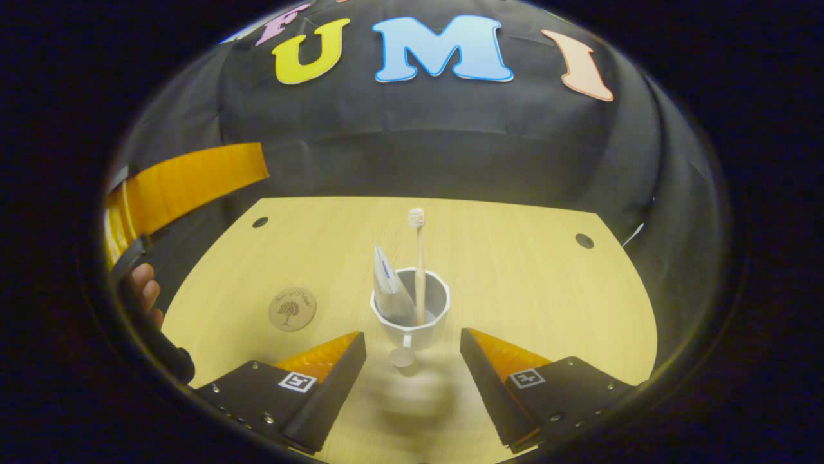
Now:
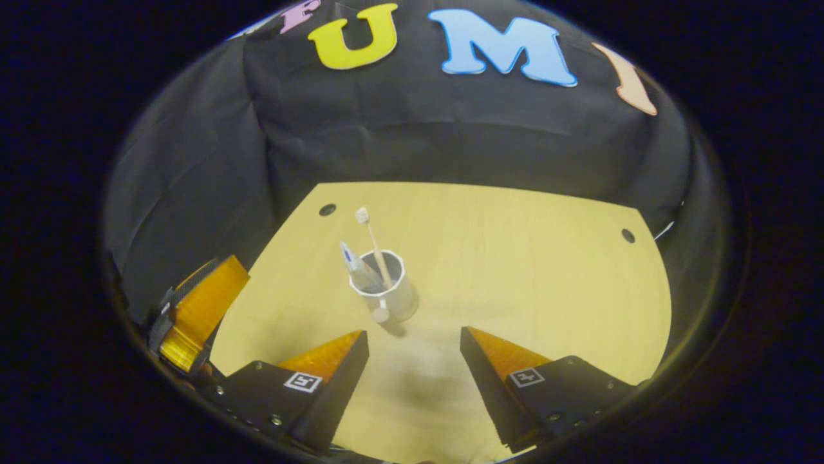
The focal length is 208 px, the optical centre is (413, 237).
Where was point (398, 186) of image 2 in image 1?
[326, 199]
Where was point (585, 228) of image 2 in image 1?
[529, 234]
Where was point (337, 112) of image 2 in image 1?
[282, 127]
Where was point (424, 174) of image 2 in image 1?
[357, 188]
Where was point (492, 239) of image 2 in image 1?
[404, 249]
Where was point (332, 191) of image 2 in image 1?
[268, 205]
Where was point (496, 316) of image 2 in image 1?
[391, 335]
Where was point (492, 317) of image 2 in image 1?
[385, 336]
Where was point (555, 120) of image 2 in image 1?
[491, 120]
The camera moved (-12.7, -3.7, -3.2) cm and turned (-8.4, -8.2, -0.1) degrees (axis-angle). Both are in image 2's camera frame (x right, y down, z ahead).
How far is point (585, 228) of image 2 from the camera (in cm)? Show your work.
In image 1: (529, 234)
Lens distortion: too large to triangulate
Depth ≈ 39.0 cm
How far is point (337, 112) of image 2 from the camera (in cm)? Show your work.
In image 1: (282, 127)
Lens distortion: too large to triangulate
Depth ≈ 53.7 cm
